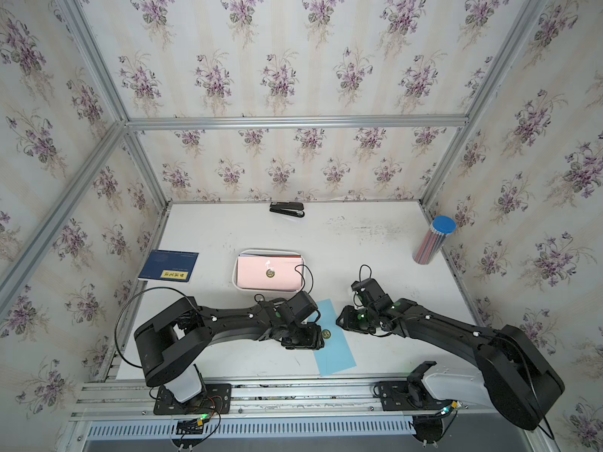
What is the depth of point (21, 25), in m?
0.602
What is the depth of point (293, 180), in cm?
119.2
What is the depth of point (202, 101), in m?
0.932
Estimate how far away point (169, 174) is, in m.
1.152
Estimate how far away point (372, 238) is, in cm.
111.0
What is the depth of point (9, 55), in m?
0.579
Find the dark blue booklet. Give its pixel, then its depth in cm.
(161, 264), 103.1 cm
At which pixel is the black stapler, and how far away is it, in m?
(296, 208), 1.186 m
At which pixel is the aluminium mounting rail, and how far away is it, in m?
(306, 417), 0.728 m
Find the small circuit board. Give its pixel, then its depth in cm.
(190, 425), 71.6 cm
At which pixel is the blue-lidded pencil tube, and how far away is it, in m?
(442, 226), 0.892 m
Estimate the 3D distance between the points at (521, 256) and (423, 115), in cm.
54.4
